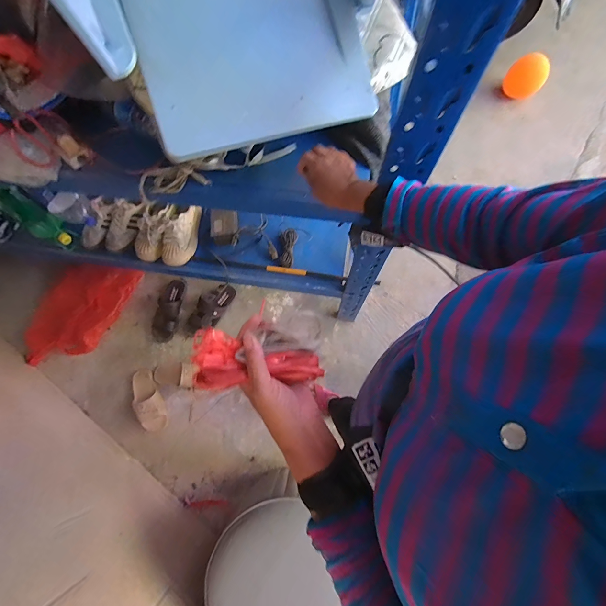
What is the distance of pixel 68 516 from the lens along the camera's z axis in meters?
0.746

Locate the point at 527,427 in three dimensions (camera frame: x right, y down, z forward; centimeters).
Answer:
(11.7, 6.5, 16.3)

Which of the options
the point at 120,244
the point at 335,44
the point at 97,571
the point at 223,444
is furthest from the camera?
the point at 223,444

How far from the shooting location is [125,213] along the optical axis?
1058 millimetres

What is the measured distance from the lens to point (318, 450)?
1.029 feet

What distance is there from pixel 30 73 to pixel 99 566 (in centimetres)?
99.8

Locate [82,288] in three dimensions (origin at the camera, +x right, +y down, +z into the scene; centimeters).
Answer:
(-94.2, -6.0, 132.8)

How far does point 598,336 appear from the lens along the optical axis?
15.6 cm

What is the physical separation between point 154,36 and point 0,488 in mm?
974

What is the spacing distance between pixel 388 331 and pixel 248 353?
1.069m

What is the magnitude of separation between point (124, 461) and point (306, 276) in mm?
928

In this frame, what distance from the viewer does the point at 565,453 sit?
144 millimetres

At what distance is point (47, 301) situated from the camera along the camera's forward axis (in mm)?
1318

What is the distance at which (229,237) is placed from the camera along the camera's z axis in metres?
1.015

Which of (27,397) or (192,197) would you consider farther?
(27,397)

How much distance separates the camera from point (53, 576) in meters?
0.608

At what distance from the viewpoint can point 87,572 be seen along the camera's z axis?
0.657 metres

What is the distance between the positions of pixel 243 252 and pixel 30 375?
97.2 cm

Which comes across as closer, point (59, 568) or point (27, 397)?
point (59, 568)

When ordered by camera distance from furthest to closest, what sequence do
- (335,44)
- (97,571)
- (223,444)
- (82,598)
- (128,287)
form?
(128,287) → (223,444) → (97,571) → (82,598) → (335,44)

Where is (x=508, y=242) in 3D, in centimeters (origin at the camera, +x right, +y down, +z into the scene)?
(19.1, -5.6, 29.0)

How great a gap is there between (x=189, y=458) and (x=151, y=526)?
262 mm

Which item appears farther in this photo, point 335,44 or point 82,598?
point 82,598
